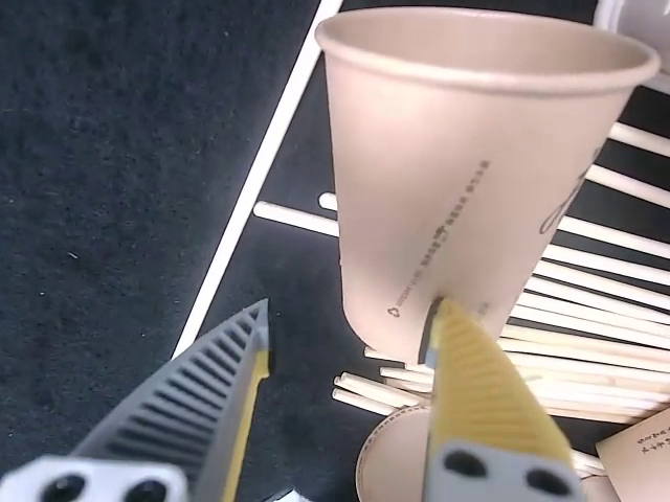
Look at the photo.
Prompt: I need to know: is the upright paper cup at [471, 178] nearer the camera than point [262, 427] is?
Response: Yes

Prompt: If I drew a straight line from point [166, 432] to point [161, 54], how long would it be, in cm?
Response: 11.3 centimeters

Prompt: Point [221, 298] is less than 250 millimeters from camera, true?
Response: Yes

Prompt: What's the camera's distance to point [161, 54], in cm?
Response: 14.7 centimeters

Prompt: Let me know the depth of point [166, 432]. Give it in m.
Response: 0.085 meters

